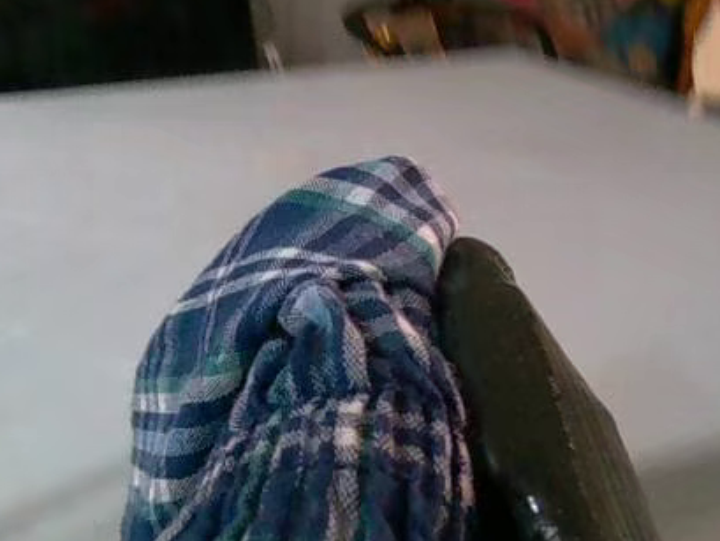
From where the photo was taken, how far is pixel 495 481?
0.209 feet

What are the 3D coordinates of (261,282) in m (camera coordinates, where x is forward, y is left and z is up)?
(0.085, 0.012, -0.001)

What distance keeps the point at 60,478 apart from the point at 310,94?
25.20 inches

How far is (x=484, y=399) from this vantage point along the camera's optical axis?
0.068 meters

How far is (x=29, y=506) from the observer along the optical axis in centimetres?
23.2

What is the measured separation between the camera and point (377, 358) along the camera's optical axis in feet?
0.234

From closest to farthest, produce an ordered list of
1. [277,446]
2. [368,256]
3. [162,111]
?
[277,446] → [368,256] → [162,111]

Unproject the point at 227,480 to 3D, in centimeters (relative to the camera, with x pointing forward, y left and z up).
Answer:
(6.8, 1.2, -2.0)

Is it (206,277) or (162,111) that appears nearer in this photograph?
(206,277)

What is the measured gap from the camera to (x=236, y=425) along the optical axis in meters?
0.072

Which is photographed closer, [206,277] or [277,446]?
[277,446]

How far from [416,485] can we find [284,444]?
13 millimetres

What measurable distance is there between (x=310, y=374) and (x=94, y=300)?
0.316 meters

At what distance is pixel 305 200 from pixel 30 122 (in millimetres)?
822

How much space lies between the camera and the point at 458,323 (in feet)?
0.251

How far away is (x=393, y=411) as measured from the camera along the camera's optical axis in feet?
0.218

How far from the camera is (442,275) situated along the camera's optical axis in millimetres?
87

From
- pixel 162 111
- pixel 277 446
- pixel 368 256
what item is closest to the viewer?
pixel 277 446

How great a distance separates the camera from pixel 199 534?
0.066 metres

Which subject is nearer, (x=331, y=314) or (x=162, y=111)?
(x=331, y=314)

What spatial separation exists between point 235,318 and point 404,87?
772 millimetres

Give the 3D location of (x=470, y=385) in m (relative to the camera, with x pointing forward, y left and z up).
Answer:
(0.070, -0.011, -0.011)
